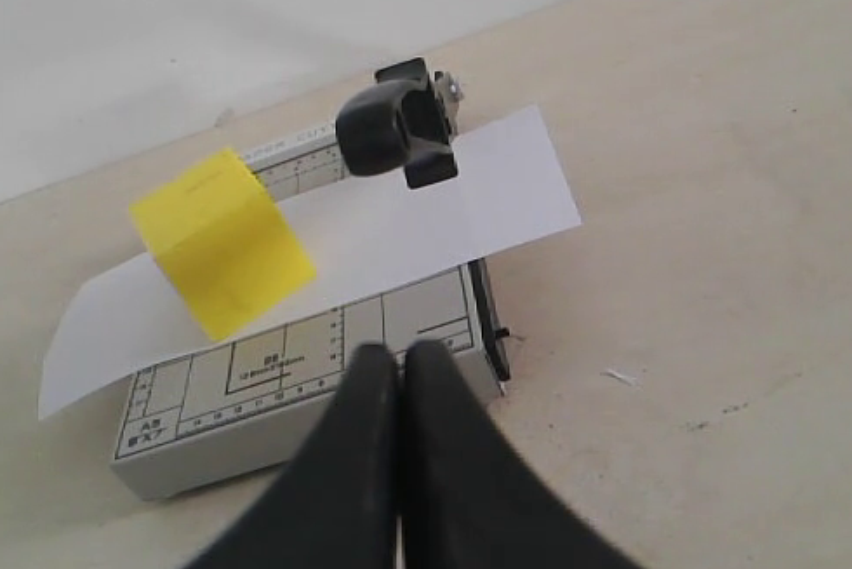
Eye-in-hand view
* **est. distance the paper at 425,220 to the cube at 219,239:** 4 inches
